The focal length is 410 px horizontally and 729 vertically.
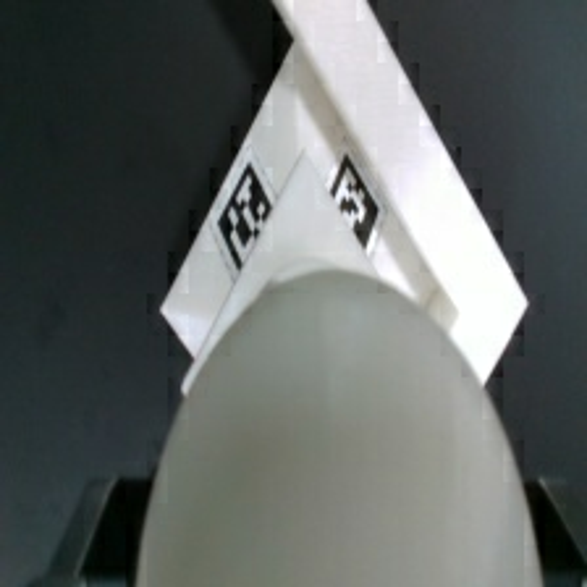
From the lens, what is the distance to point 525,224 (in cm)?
19.2

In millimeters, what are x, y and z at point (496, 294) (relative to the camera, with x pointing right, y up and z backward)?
(79, -1, -166)

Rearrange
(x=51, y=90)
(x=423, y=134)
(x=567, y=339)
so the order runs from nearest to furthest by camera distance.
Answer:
(x=423, y=134) < (x=51, y=90) < (x=567, y=339)

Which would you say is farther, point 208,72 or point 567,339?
point 567,339

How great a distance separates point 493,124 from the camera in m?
0.18

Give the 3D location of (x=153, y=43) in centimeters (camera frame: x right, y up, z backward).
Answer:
(-6.1, 5.8, -17.5)

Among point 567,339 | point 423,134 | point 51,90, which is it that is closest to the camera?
point 423,134

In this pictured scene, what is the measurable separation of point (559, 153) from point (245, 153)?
0.463 feet

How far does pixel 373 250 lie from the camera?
0.18 metres

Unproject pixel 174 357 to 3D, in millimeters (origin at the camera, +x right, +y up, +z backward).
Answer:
(-58, -18, -194)

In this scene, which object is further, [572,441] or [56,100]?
[572,441]

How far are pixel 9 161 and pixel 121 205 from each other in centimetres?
4.9

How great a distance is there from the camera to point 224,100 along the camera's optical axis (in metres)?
0.18

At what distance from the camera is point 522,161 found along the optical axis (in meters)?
0.19

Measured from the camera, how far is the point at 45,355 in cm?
19.2

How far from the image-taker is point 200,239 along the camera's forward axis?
7.01 inches

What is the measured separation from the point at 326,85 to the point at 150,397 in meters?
0.12

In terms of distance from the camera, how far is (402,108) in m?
0.15

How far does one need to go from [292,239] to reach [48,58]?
12.3 centimetres

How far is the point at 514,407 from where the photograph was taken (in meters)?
0.20

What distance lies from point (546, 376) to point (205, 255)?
16.5 centimetres

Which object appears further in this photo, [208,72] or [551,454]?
[551,454]

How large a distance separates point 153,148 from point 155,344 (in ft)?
0.17
